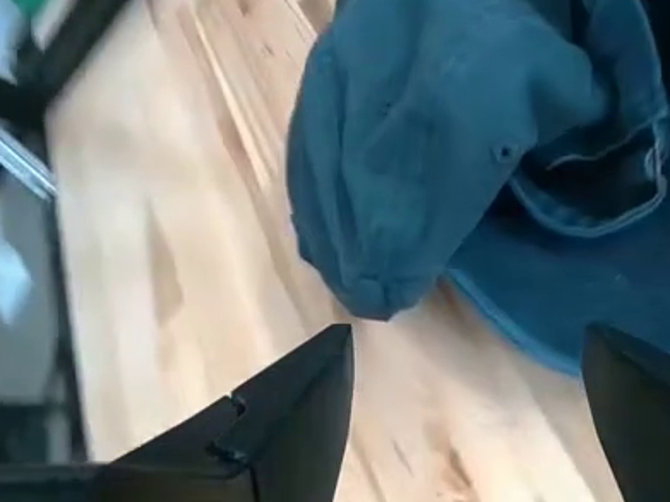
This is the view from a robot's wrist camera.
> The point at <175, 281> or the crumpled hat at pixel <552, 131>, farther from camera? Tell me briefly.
I'd go with the point at <175, 281>.
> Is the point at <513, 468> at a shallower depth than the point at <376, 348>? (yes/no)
yes
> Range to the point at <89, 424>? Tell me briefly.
18 inches.
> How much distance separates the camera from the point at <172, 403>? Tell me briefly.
It's roughly 15 inches from the lens.
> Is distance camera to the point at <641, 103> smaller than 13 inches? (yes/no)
yes
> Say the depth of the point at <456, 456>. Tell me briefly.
Roughly 9 inches from the viewpoint.
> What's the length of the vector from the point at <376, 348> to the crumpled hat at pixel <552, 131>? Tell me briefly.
Approximately 6 inches.
